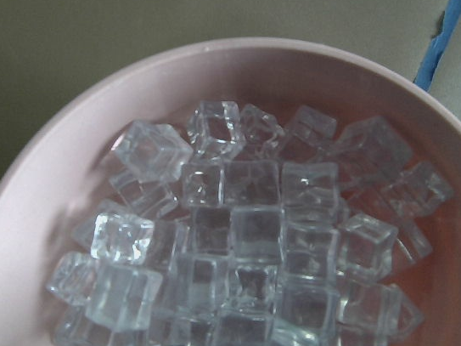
the ice near [151, 150] aperture needed	3.0 centimeters
sensor-to-pinkish bowl distance	17.1 centimeters
depth at the ice near [151, 150]	17.3 centimeters
